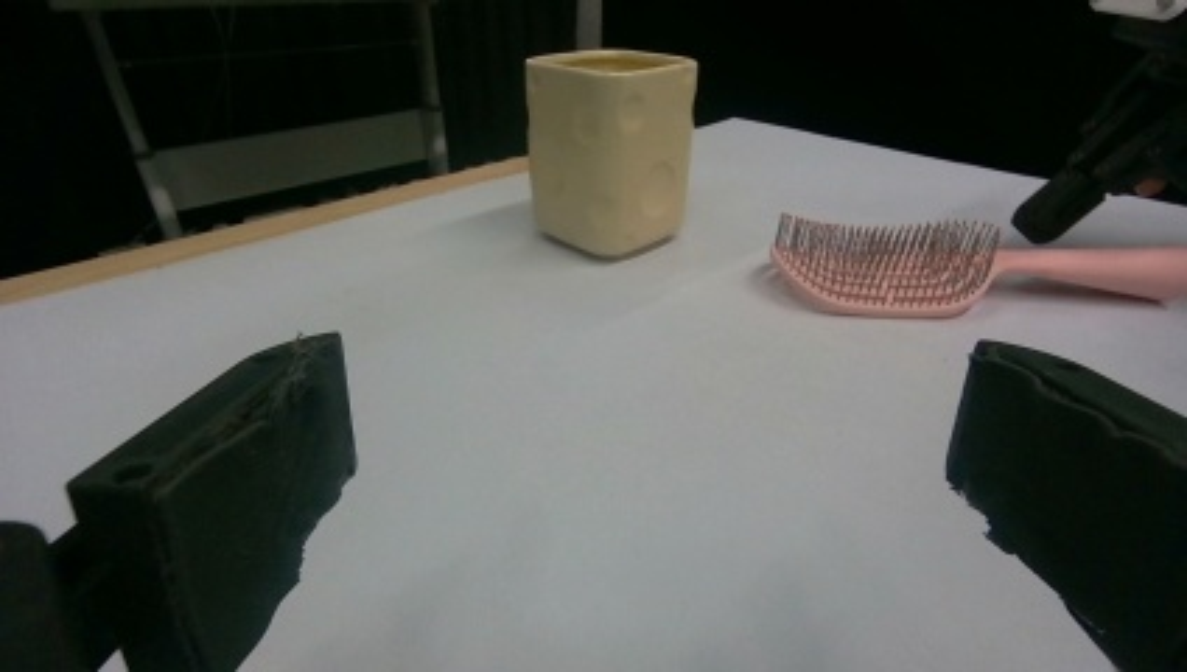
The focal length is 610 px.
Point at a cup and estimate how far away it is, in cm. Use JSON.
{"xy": [611, 96], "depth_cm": 32.1}
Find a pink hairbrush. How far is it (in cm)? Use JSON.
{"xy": [874, 273], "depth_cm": 33.4}
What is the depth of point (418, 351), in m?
0.291
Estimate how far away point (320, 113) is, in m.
1.648
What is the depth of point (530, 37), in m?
1.841
